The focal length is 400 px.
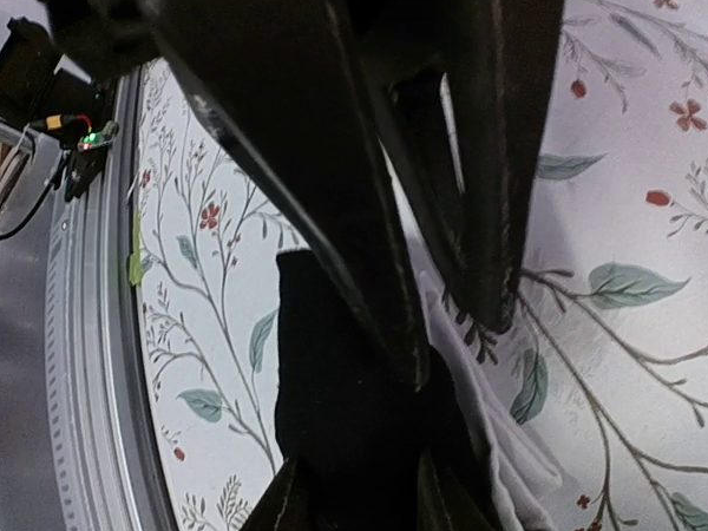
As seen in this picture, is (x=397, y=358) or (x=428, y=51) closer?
(x=428, y=51)

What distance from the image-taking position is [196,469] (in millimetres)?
161

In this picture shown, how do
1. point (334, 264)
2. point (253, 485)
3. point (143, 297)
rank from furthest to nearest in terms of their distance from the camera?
1. point (143, 297)
2. point (253, 485)
3. point (334, 264)

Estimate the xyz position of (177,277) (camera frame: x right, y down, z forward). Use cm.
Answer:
(-9.3, 0.7, 20.0)

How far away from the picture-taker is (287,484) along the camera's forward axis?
78 millimetres

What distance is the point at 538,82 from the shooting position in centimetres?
5.5

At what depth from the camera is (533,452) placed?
10.0cm

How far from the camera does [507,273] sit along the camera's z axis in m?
0.07

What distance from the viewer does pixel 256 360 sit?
159 millimetres

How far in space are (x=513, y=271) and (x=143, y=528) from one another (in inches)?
9.19

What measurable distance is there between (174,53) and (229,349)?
14.5 centimetres

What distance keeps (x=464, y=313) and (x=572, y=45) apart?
0.370ft

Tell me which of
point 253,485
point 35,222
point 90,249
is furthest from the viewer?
point 35,222

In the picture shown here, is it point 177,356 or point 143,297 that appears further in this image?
point 143,297

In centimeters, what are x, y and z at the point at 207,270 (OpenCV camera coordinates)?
(-7.2, 0.3, 18.8)

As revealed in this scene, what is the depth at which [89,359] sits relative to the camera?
0.767 feet

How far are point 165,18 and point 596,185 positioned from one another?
124 mm

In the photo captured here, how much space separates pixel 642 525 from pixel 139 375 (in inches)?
10.40

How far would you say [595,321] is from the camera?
102 millimetres

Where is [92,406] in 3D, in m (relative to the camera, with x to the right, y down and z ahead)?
(-0.175, 0.094, 0.220)

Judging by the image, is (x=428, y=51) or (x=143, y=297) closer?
(x=428, y=51)

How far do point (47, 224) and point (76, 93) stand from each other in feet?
0.48

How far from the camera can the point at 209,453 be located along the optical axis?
160 mm
